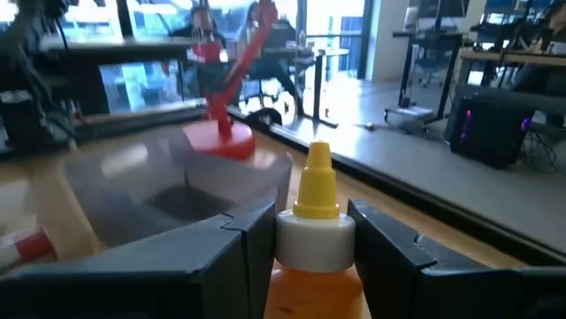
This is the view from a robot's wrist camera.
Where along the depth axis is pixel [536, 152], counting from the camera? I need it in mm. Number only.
2380
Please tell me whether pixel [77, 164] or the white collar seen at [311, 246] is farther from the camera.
pixel [77, 164]
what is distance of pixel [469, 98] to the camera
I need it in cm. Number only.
227.2
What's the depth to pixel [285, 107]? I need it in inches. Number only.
140.1
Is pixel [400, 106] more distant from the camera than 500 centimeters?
no
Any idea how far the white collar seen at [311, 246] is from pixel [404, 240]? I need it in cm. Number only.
2.6
